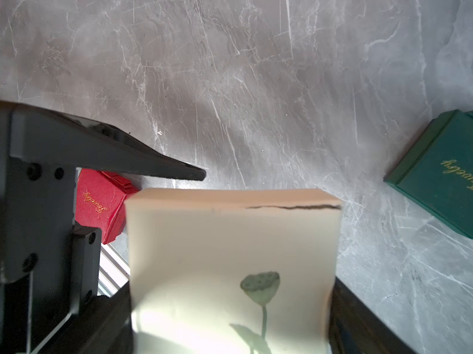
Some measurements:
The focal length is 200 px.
[request] Shift needed to aim at the dark green box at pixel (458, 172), excluding any forward motion?
[reply] right by 21.6 cm; up by 0.3 cm
[request] What depth would a depth sensor at the camera report for the dark green box?
[reply] approx. 19.1 cm
